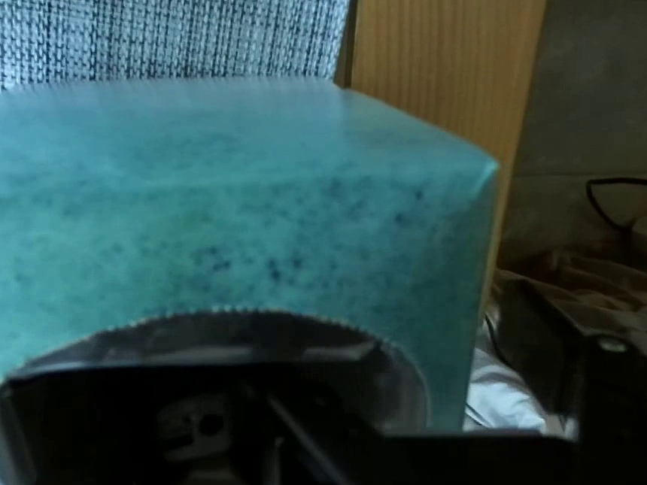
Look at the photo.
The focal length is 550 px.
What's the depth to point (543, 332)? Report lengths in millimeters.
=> 143 millimeters
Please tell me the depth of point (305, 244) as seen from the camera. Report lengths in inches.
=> 3.6 inches
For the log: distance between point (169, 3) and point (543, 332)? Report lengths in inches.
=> 6.4 inches
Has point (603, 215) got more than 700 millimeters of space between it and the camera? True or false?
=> True
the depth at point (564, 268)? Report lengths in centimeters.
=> 109.2 centimeters
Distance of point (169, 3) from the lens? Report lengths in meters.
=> 0.193 meters
